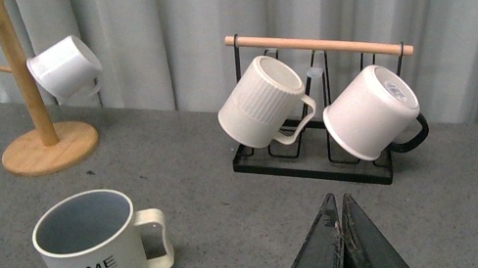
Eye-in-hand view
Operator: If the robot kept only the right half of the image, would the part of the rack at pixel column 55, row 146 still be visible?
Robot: No
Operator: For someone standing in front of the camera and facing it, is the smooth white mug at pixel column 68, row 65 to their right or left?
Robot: Right
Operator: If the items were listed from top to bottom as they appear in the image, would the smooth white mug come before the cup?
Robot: Yes
